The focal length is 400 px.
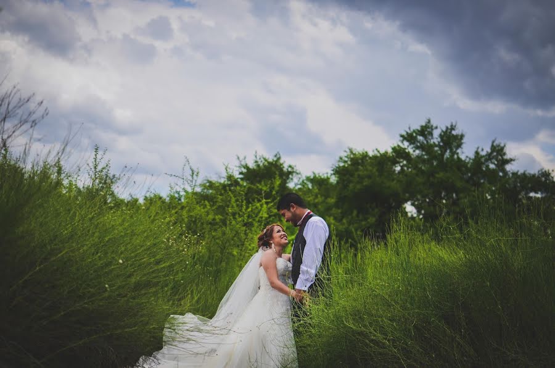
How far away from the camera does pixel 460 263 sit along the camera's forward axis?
151 inches

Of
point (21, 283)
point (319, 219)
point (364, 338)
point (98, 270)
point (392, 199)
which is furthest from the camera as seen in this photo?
point (392, 199)

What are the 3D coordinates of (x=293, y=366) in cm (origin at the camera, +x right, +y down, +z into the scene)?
(17, 188, 414)

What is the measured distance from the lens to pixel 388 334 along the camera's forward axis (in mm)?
3643

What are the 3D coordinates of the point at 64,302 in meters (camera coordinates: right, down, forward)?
(-1.55, 0.86, 2.93)

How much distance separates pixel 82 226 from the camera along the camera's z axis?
11.6 ft

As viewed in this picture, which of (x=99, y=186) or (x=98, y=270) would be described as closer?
(x=98, y=270)

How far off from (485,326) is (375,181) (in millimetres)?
19461

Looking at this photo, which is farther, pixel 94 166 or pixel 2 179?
pixel 94 166

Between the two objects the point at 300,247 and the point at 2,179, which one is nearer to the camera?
the point at 2,179

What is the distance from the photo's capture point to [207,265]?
839 centimetres

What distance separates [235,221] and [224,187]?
13.6 ft

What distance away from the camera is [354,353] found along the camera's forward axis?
3.81 meters

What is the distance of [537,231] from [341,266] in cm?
216

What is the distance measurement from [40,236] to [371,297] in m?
2.95

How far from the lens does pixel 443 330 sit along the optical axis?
11.3ft

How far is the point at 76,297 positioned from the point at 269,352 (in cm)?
216

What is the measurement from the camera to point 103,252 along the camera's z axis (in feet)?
11.8

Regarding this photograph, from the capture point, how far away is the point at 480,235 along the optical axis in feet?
12.9

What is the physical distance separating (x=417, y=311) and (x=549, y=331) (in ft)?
3.21

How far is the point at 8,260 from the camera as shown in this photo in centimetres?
267

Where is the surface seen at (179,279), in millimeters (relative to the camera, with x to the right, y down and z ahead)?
(-1556, 1517, 6402)

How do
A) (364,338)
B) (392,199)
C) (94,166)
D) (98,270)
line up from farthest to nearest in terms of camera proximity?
(392,199)
(94,166)
(364,338)
(98,270)
